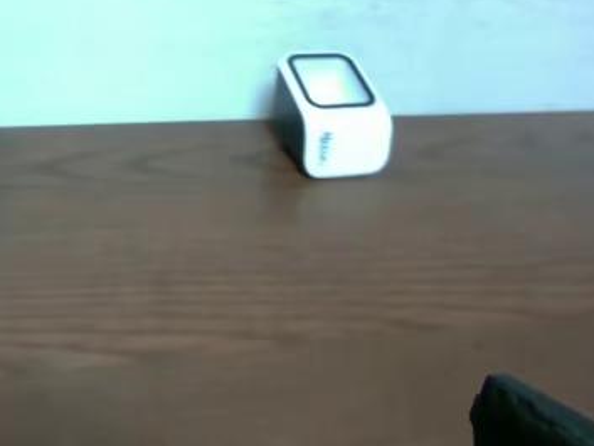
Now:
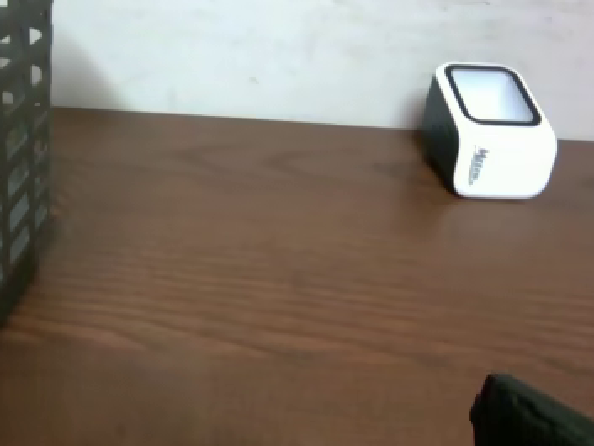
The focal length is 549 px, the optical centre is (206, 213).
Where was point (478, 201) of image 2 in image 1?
[329, 181]
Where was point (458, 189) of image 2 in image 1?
[310, 172]
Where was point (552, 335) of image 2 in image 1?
[397, 297]
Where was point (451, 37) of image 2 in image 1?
[291, 29]
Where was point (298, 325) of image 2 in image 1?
[162, 325]
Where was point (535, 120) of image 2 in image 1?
[371, 100]
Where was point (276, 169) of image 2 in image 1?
[137, 171]
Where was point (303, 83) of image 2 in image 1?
[158, 83]
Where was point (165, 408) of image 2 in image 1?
[27, 432]
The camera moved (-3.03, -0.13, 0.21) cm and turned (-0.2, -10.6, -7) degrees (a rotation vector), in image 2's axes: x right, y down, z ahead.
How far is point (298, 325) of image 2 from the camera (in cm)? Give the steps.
Match in image 1: (162, 325)
Lens distortion: small
Corrected for the turn = (162, 325) rotated by (0.2, 10.6, 7) degrees = (250, 323)
Shift in x = 250 − 298 = -48 px
Pixels from centre = 250 − 206 = 44 px
Depth = (focal length × move right − pixels from centre × move ahead) / shift = (549 × (-3.03) − 44 × 0.21) / (-48) = (-1663.47 − 9.24) / (-48) = -1672.71 / (-48) = 34.8 cm
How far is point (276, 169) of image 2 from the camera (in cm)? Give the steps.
Match in image 1: (137, 171)
Lens distortion: small
Corrected for the turn = (137, 171) rotated by (0.2, 10.6, 7) degrees = (244, 167)
Shift in x = 244 − 276 = -32 px
Pixels from centre = 244 − 206 = 38 px
Depth = (focal length × move right − pixels from centre × move ahead) / shift = (549 × (-3.03) − 38 × 0.21) / (-32) = (-1663.47 − 7.98) / (-32) = -1671.45 / (-32) = 52.2 cm
